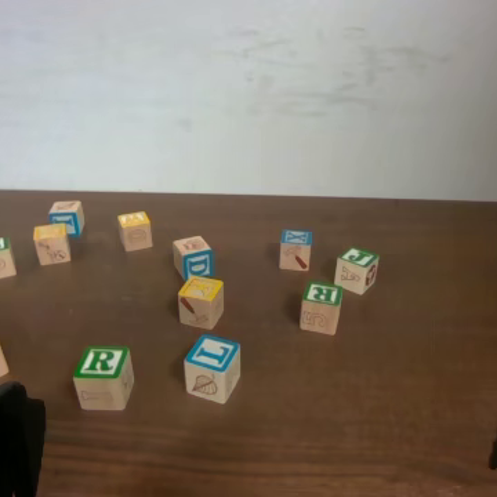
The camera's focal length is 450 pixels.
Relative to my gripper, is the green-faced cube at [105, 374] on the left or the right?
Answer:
Left.
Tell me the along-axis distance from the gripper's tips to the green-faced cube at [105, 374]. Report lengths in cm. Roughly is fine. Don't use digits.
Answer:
Sixteen centimetres.
